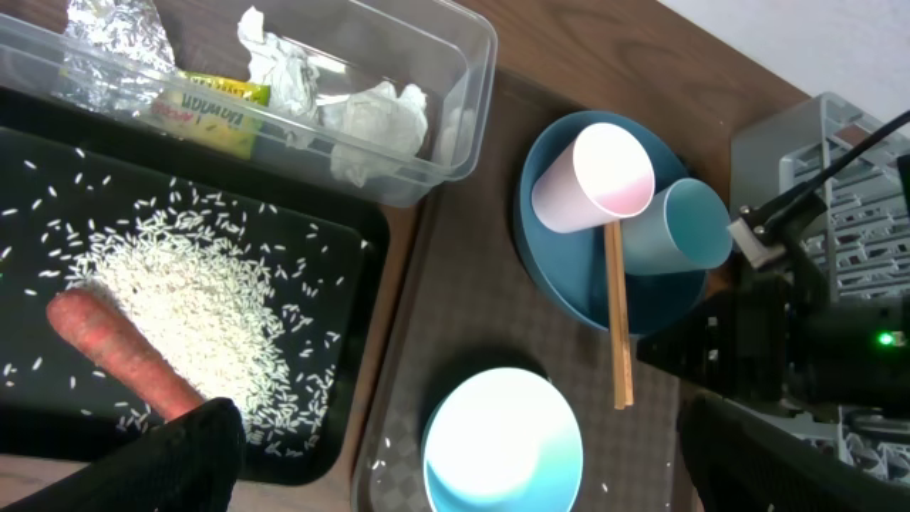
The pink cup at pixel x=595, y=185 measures 6.8 cm across.
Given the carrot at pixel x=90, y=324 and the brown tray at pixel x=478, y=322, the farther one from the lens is the brown tray.
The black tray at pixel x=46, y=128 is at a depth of 29.2 cm.
